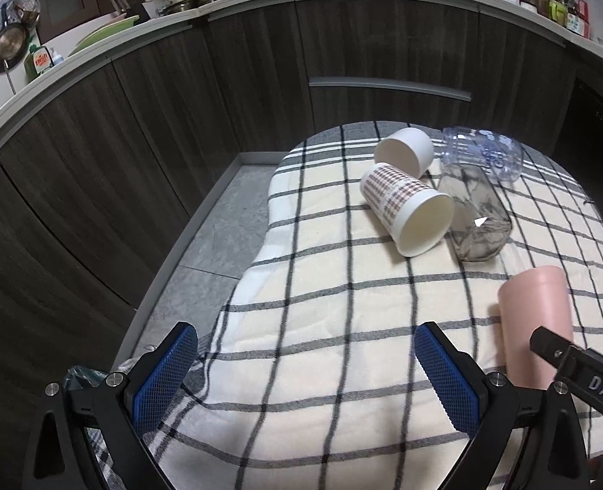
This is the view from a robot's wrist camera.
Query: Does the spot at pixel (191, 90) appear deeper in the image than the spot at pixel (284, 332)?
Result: Yep.
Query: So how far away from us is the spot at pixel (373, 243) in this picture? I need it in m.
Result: About 0.274 metres.
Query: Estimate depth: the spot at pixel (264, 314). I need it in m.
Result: About 0.240 metres.
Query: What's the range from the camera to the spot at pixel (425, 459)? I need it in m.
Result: About 0.135 metres.
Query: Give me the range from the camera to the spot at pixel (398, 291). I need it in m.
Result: About 0.235 metres.
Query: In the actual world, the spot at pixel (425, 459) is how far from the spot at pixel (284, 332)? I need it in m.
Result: About 0.168 metres.
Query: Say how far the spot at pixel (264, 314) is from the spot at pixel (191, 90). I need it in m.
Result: About 0.919 metres.
